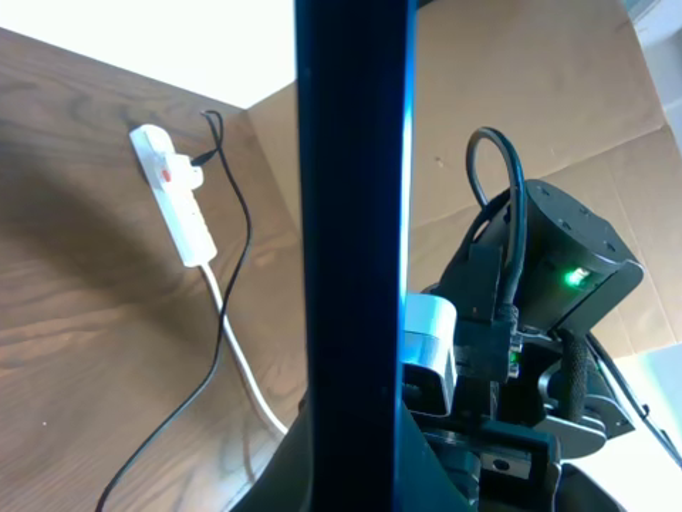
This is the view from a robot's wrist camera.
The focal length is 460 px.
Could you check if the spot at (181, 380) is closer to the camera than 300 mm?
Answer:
Nope.
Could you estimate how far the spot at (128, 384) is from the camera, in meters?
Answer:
0.485 m.
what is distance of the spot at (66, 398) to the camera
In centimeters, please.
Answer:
41.5 cm.
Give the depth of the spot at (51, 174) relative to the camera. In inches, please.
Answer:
19.6 in.
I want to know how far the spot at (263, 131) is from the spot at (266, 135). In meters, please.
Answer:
0.012 m.
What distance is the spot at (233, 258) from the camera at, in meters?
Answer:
0.786 m.
